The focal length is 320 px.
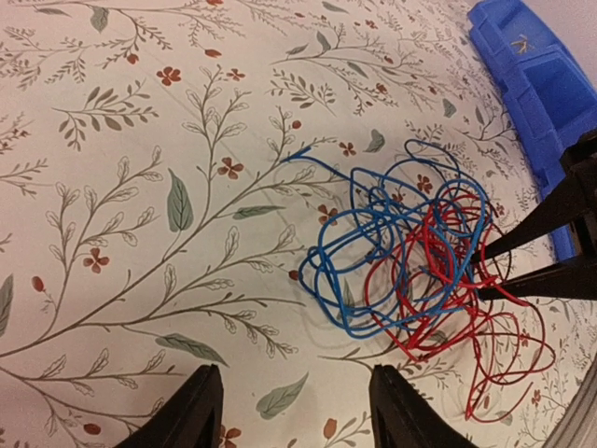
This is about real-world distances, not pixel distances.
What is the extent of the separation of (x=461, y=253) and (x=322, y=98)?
0.151m

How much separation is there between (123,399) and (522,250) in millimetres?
336

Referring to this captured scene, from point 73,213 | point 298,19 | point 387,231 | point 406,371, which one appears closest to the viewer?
point 73,213

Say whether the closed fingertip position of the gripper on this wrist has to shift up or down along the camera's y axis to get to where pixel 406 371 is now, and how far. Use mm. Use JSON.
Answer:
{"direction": "down", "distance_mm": 38}

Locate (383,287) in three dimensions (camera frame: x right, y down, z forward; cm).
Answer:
(5.3, 4.1, 18.2)

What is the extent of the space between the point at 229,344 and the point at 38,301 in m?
0.096

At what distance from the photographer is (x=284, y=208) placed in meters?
0.177

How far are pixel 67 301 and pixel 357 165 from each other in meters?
0.188

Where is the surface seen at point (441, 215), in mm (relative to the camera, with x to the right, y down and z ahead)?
(106, -3, 214)

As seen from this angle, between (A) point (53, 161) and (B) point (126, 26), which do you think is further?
(B) point (126, 26)

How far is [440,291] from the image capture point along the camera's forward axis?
0.630ft

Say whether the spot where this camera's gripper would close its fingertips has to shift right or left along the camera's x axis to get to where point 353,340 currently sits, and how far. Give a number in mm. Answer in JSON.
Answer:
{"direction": "right", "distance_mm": 31}

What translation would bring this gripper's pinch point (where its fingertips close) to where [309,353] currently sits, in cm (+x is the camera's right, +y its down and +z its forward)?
(0.7, 1.6, 5.8)

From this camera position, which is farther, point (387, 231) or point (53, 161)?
point (387, 231)

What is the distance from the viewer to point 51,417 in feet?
0.311

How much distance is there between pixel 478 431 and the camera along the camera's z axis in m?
0.169

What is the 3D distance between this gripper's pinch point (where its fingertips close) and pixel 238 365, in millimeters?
55

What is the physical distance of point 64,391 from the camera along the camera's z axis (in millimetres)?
103

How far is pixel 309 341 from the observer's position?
15.4 cm

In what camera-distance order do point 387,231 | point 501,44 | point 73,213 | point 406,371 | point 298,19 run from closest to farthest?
1. point 73,213
2. point 406,371
3. point 387,231
4. point 298,19
5. point 501,44

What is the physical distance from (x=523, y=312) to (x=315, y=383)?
21.1 cm

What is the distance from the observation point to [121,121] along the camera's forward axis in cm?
15.9

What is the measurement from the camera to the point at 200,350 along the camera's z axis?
13.4 cm

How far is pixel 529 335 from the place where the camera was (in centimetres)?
22.1

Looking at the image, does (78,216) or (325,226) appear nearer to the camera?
(78,216)

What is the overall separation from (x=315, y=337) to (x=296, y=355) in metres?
0.014

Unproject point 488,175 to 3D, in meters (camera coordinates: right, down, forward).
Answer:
(0.190, -0.043, 0.272)
